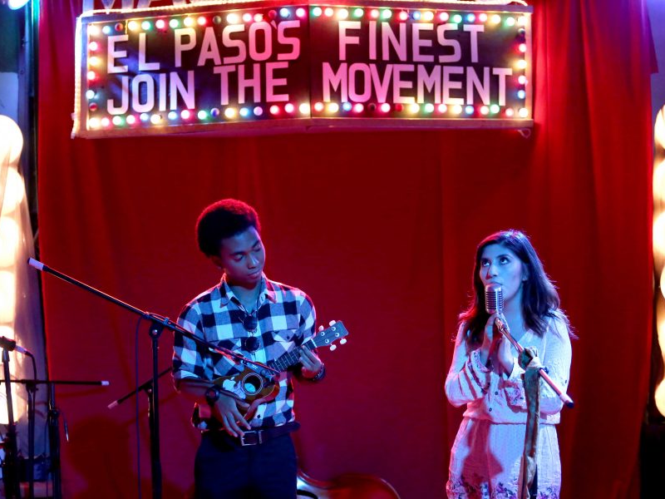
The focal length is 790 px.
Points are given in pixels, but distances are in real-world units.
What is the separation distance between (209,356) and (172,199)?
1.83 meters

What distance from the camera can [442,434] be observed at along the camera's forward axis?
15.3 feet

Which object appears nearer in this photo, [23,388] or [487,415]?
[487,415]

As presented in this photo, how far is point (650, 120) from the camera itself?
178 inches

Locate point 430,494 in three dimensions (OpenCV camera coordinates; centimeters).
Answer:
(58, 146, 468)

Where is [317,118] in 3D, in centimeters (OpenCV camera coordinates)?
(-9, -74, 441)

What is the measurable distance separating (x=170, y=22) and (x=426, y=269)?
208 cm

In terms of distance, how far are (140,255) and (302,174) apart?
1096mm

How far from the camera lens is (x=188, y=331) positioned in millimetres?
3082

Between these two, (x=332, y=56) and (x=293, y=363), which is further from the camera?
(x=332, y=56)

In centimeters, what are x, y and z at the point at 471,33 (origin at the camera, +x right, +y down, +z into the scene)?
(81, -125, 455)

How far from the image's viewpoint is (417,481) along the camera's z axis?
4686 millimetres

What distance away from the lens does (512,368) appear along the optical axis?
99.8 inches

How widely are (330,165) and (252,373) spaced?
6.50 feet

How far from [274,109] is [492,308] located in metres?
2.33

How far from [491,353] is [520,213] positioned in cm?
224

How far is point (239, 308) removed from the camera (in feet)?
10.4

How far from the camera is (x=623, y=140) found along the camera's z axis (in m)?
4.53

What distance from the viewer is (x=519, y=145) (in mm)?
4677

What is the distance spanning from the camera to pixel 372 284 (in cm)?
473

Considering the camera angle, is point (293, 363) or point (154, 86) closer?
point (293, 363)
